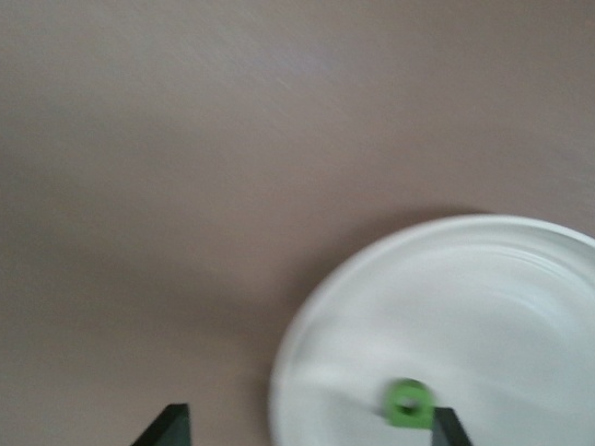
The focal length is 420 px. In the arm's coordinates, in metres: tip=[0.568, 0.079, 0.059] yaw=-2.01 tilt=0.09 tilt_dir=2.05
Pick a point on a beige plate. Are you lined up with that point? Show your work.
Beige plate: at (560, 284)
Where the gripper would land: (326, 362)
Offset right in the image: about 0.113 m
Offset up in the image: about 0.041 m
Image right, in the arm's axes = (cos(yaw), sin(yaw)) = (cos(-2.01), sin(-2.01)) = (-0.425, -0.905)
Image up, in the arm's axes = (-sin(yaw), cos(yaw)) = (0.905, -0.425)
Move = offset right * image right + offset up * image up = 0.113 * (-0.425, -0.905) + 0.041 * (0.905, -0.425) = (-0.011, -0.120) m
New position = tip + move = (0.568, 0.079) + (-0.011, -0.120) = (0.557, -0.041) m
Length of the move = sqrt((-0.011)^2 + (-0.120)^2) = 0.121 m
Lined up (within 0.02 m)? 0.121 >= 0.02, so no
